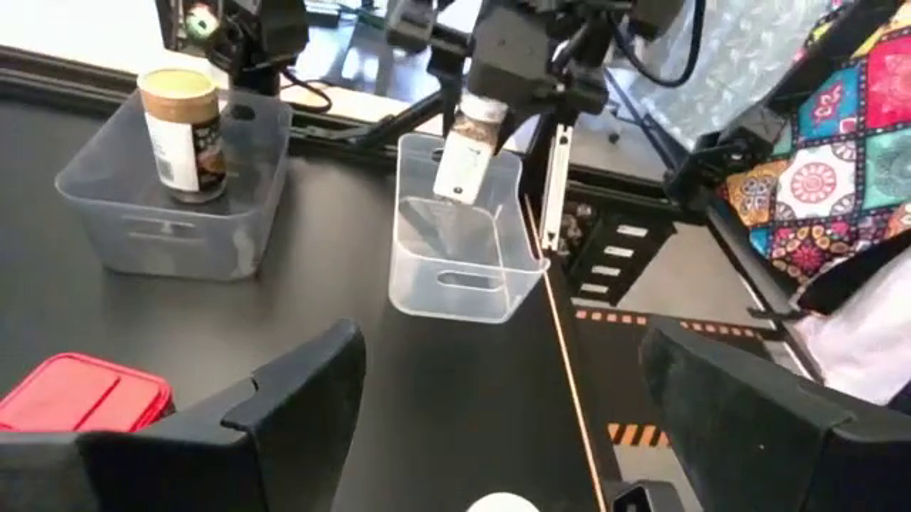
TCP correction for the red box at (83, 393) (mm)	197 left / 84 down
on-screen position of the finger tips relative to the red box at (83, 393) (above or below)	above
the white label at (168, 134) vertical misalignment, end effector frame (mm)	23 up
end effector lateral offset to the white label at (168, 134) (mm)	264 left
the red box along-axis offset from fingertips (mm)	93
